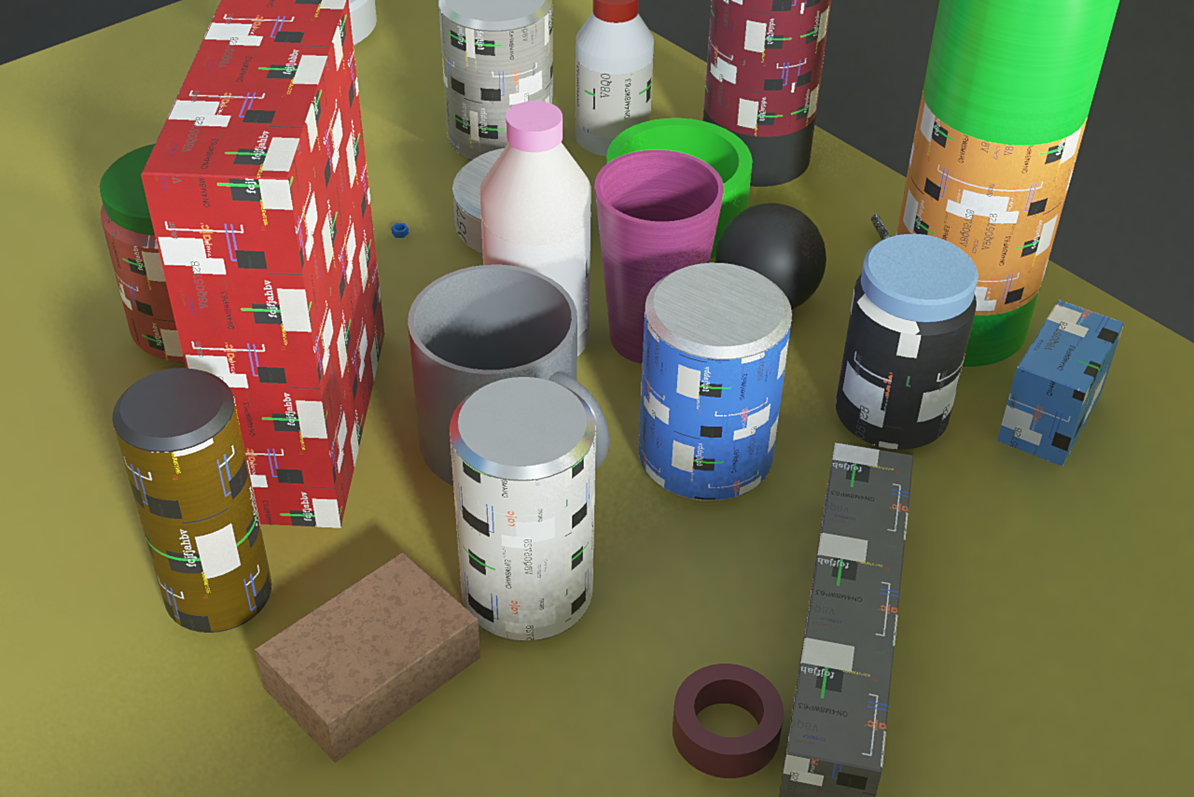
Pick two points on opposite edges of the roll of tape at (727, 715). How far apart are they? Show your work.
Real span ≈ 5.3 cm
Edges: (719, 776), (735, 664)
Span in the image = √((735 - 719)² + (776 - 664)²) = 113 px
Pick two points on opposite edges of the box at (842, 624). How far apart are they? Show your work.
Real span ≈ 4.0 cm
Edges: (807, 619), (895, 633)
Span in the image = √((895 - 807)² + (633 - 619)²) = 89 px
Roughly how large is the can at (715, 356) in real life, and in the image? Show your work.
Real span ≈ 12.6 cm
Edges: (709, 501), (720, 263)
Span in the image = √((720 - 709)² + (501 - 263)²) = 238 px
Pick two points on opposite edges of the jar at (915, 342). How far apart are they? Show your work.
Real span ≈ 6.3 cm
Edges: (847, 329), (965, 353)
Span in the image = √((965 - 847)² + (353 - 329)²) = 120 px
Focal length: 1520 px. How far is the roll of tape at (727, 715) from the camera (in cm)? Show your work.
Depth = focal length · real span / span in the image = 1520 · 5.3 / 113 = 71.3 cm
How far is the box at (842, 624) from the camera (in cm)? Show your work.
Depth = focal length · real span / span in the image = 1520 · 4.0 / 89 = 68.3 cm
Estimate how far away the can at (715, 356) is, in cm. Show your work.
Depth = focal length · real span / span in the image = 1520 · 12.6 / 238 = 80.5 cm
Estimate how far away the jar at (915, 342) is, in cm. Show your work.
Depth = focal length · real span / span in the image = 1520 · 6.3 / 120 = 79.8 cm
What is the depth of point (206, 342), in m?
0.713
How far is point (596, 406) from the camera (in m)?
0.767
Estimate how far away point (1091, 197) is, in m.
2.057
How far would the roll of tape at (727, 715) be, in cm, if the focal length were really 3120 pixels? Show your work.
Depth = focal length · real span / span in the image = 3120 · 5.3 / 113 = 146.3 cm
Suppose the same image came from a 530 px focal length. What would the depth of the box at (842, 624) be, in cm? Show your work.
Depth = focal length · real span / span in the image = 530 · 4.0 / 89 = 23.8 cm
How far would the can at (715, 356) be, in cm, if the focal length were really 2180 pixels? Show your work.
Depth = focal length · real span / span in the image = 2180 · 12.6 / 238 = 115.4 cm
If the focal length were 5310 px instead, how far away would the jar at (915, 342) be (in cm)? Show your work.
Depth = focal length · real span / span in the image = 5310 · 6.3 / 120 = 278.8 cm
